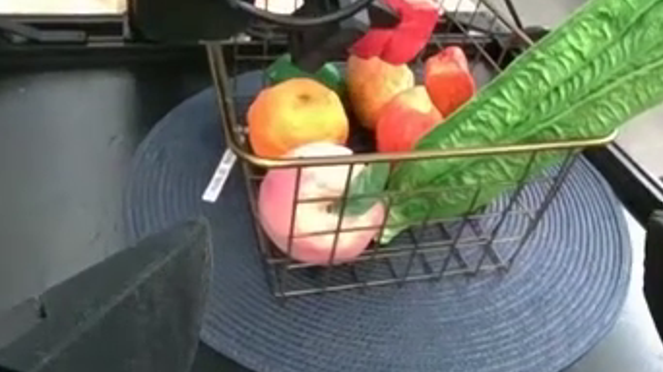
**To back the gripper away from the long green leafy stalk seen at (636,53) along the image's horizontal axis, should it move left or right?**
left

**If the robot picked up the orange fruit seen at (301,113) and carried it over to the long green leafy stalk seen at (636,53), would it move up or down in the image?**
up

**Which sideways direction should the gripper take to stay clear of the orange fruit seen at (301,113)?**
right

